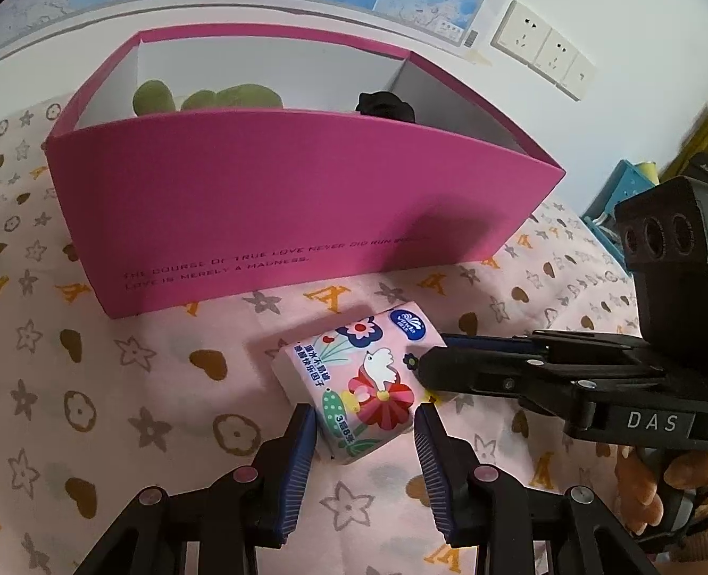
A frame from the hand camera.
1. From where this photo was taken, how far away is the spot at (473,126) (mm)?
259
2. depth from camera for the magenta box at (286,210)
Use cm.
13.7
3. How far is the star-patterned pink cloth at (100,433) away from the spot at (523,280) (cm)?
31.5
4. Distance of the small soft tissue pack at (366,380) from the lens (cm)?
12.5
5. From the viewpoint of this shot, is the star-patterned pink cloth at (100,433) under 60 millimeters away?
no
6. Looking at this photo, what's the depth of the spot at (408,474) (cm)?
13.1
